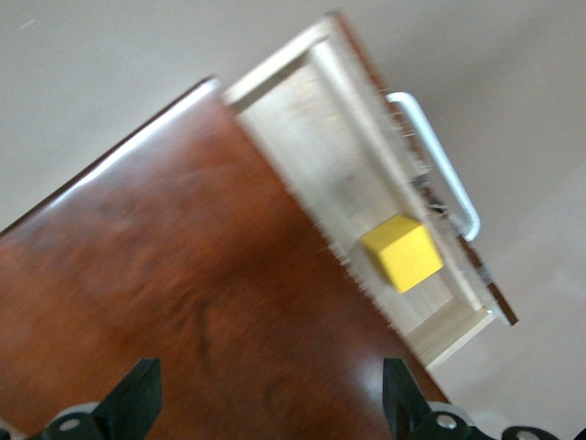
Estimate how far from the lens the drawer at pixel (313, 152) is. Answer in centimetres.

The depth is 35.0 cm.

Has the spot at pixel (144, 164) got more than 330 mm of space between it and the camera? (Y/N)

N

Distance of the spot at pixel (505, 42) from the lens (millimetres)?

Somewhere near 490 mm.

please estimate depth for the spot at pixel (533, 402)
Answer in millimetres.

650 mm, roughly.

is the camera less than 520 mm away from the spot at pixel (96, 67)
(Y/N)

Y

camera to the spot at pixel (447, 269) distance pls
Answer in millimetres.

371 mm.

